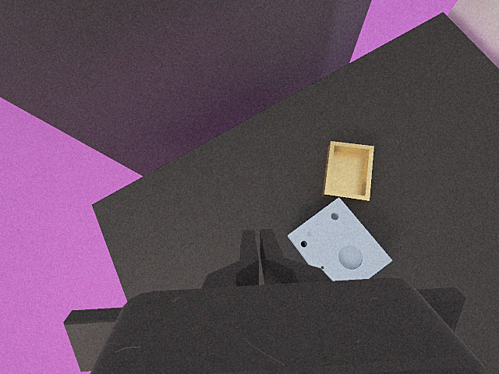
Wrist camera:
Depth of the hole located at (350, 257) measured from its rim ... 6 mm
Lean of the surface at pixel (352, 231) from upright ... 90 deg
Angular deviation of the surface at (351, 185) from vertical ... 90 deg
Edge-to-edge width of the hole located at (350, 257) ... 37 mm
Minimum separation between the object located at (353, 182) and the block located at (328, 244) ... 5 mm
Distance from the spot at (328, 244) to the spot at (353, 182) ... 137 mm
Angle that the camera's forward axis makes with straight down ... 15 deg
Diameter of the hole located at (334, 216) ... 13 mm
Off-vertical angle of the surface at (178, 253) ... 90 deg
